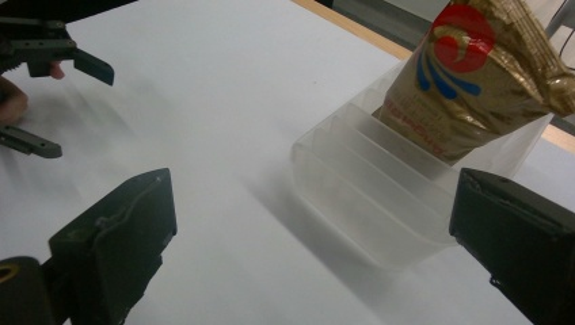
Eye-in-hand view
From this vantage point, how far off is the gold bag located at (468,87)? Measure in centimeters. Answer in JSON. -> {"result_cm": 18.3}
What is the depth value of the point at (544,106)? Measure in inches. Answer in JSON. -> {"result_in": 5.7}
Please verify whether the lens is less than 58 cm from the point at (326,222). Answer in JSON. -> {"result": true}
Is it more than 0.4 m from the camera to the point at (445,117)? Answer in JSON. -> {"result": false}
